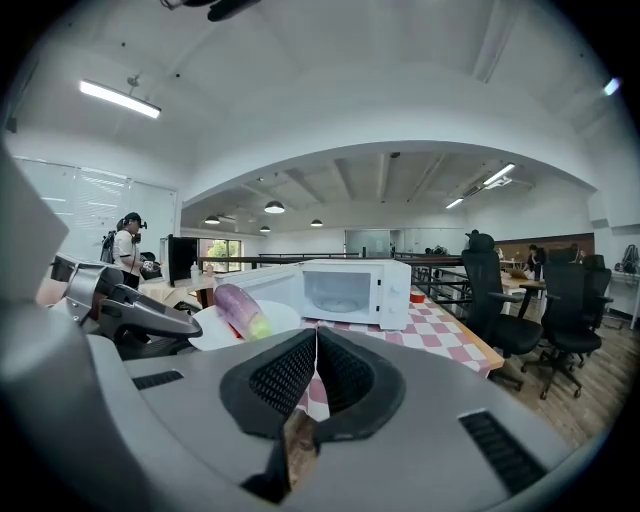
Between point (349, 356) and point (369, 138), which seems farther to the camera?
point (369, 138)

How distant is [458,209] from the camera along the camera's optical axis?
14.801 feet

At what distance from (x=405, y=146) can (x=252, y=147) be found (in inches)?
78.53

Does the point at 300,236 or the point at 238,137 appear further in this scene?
the point at 300,236

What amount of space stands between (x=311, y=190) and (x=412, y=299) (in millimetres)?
5008

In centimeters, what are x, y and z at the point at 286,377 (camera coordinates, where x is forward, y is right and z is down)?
(7.2, -1.9, 7.2)

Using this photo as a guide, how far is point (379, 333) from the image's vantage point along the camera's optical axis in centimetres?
47.9

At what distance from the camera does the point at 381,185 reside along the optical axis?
14.927 ft

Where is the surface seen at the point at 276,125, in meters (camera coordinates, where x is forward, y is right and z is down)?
(1.699, -0.603, -1.773)

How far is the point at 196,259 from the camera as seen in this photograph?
1490 millimetres

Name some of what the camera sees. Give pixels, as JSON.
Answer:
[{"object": "person", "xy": [129, 245]}, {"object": "white microwave", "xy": [349, 291]}]

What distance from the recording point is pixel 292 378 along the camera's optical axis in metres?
0.075

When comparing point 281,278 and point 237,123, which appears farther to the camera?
point 237,123

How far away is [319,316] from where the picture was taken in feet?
2.021

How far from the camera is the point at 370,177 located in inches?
171.10

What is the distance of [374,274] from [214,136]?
3.607 m

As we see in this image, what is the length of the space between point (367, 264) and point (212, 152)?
3.279 meters

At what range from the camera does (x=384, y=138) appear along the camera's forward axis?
127.9 cm
